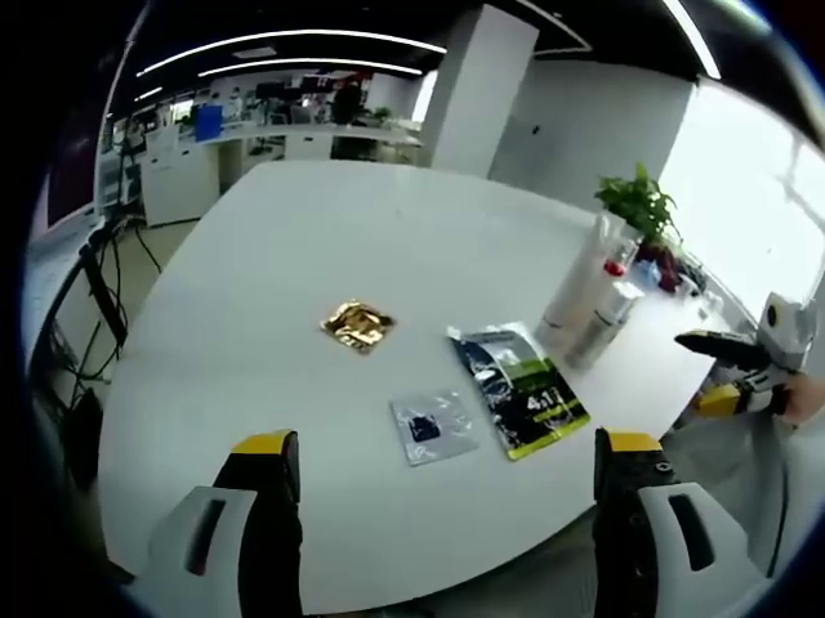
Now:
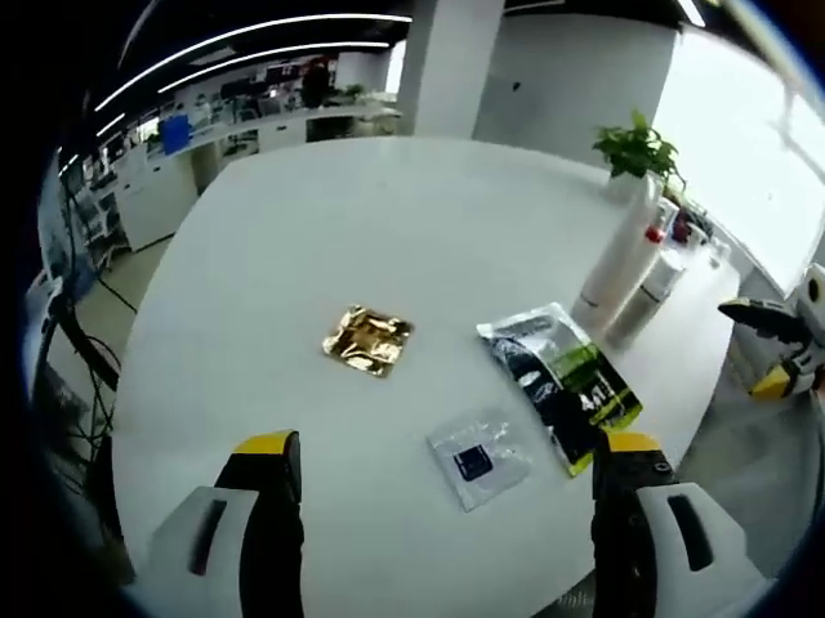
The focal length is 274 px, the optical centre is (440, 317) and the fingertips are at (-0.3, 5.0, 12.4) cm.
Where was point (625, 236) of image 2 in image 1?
[583, 266]
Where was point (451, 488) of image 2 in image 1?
[402, 444]
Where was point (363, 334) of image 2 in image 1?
[354, 321]
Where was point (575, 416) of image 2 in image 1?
[521, 412]
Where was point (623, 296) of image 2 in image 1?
[582, 320]
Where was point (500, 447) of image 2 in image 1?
[450, 423]
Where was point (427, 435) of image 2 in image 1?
[390, 401]
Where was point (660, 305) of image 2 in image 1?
[616, 331]
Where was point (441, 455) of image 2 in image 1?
[399, 418]
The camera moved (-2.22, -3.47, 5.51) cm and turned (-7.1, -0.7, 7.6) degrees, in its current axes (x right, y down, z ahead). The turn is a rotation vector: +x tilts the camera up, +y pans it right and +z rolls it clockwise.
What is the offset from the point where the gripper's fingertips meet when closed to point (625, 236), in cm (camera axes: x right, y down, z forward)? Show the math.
In image 1: (583, 266)
Lens distortion: too large to triangulate
Depth ≈ 20.1 cm
Right of the camera ≈ 17.1 cm
Down from the camera ≈ -7.5 cm
Offset = (right, down, depth) - fingertips = (17.1, -7.5, 20.1) - (-0.3, 5.0, 12.4) = (17.4, -12.5, 7.7) cm
Between the fingers? no
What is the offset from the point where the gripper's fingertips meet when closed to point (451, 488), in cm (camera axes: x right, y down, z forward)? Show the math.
In image 1: (402, 444)
Lens distortion: too large to triangulate
Depth ≈ 15.7 cm
Right of the camera ≈ 0.8 cm
Down from the camera ≈ 11.4 cm
Offset = (right, down, depth) - fingertips = (0.8, 11.4, 15.7) - (-0.3, 5.0, 12.4) = (1.1, 6.4, 3.3) cm
Between the fingers? no
